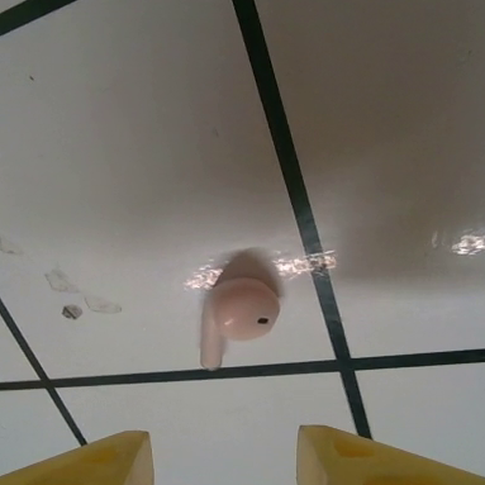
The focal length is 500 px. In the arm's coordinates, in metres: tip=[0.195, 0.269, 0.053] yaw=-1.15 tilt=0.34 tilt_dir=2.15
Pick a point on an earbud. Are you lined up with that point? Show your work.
Earbud: pixel (242, 309)
Spot straight below the gripper: (275, 327)
Gap right in the image ≈ -0.006 m
Gap up in the image ≈ 0.010 m
Image right, in the arm's axes = (cos(yaw), sin(yaw)) = (cos(-1.15), sin(-1.15)) = (0.408, -0.913)
Image up, in the arm's axes = (-sin(yaw), cos(yaw)) = (0.913, 0.408)
Move = gap right × image right + gap up × image up = -0.006 × (0.408, -0.913) + 0.010 × (0.913, 0.408) = (0.007, 0.010) m
Goal = tip + move = (0.195, 0.269) + (0.007, 0.010) = (0.202, 0.279) m
Distance to move = √(0.007² + 0.010²) = 0.012 m
Lined up (within 0.02 m)? 0.012 < 0.02, so yes
